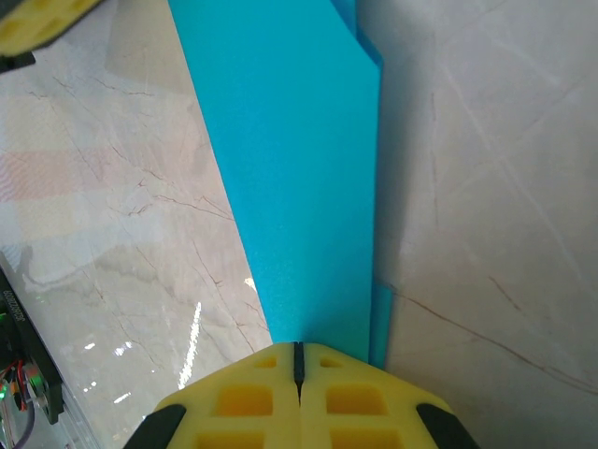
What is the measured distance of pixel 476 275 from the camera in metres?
0.06

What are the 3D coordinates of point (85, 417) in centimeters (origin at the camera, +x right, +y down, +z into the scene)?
(-16.3, 15.0, 28.4)

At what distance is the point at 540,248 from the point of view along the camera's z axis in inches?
2.16

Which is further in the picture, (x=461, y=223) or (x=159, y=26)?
(x=159, y=26)

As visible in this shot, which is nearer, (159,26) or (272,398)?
(272,398)

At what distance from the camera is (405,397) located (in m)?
0.07

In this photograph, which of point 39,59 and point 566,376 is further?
point 39,59

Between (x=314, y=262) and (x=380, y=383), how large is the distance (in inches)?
1.09

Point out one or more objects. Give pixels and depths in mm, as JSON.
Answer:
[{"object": "long folded strip", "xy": [299, 188], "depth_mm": 79}]

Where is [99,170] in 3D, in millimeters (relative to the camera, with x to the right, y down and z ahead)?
(-84, -24, 157)

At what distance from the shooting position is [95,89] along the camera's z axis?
14.1 cm

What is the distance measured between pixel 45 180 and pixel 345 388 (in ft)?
0.71

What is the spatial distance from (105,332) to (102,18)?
0.513 feet

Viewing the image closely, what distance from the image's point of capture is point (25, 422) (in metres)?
0.38

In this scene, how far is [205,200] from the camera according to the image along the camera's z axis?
110 mm

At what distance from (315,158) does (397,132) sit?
0.055 feet

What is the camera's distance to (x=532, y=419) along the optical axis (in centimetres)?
6.1

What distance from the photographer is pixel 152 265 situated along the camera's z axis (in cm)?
14.3
